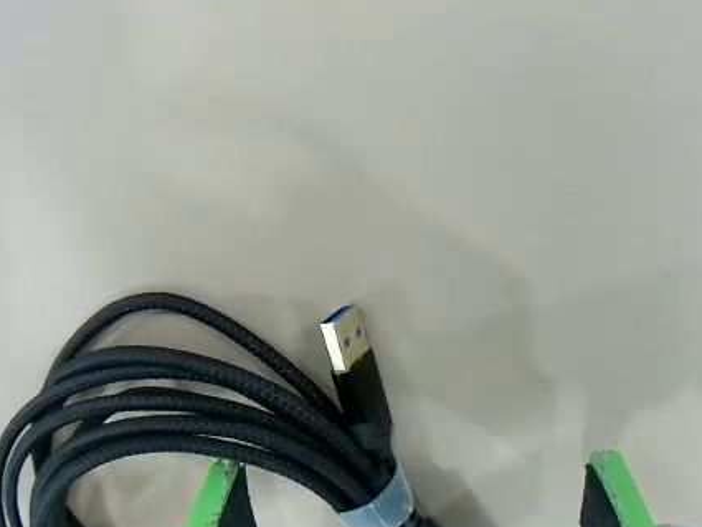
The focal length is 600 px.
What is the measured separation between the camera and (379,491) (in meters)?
0.136

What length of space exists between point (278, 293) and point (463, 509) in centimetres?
8.1

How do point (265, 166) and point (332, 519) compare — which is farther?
point (332, 519)

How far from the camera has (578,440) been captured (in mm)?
150

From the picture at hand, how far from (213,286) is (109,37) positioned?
0.068 m

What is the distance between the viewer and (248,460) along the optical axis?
13.2 cm

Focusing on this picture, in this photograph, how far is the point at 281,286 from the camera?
14.5cm

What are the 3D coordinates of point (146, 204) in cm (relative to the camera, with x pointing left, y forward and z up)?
(5.1, 14.2, 1.5)

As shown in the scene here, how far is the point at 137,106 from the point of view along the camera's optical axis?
13.6cm

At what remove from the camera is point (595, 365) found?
5.69 inches

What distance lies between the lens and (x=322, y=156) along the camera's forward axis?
136 millimetres

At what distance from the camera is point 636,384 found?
0.145 metres

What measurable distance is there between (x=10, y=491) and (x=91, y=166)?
96 millimetres

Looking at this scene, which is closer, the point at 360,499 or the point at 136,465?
the point at 360,499

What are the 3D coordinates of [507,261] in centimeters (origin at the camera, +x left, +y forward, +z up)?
(-3.7, 13.9, 0.1)

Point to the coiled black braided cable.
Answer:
(205, 443)

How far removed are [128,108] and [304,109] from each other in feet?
0.144
